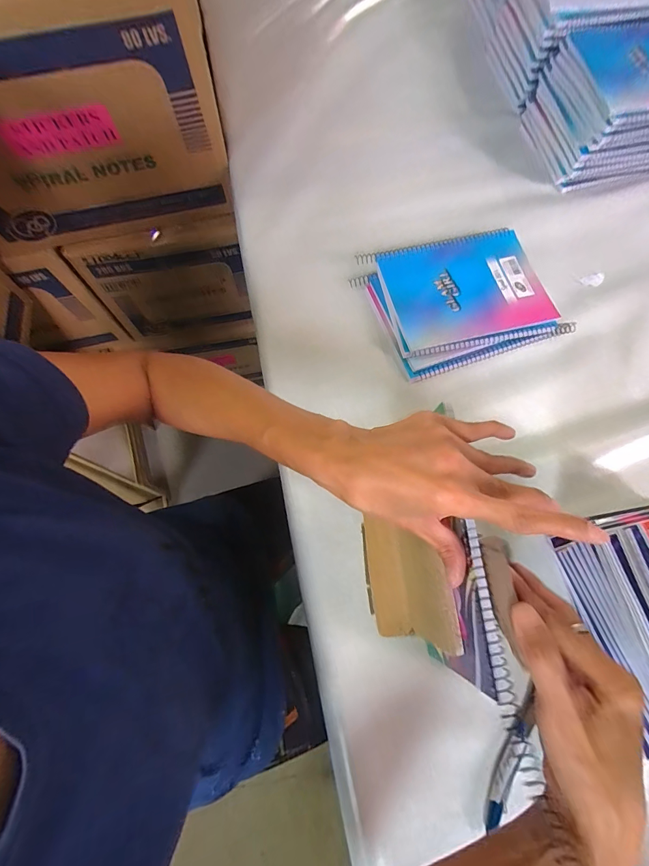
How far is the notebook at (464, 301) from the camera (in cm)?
48.2
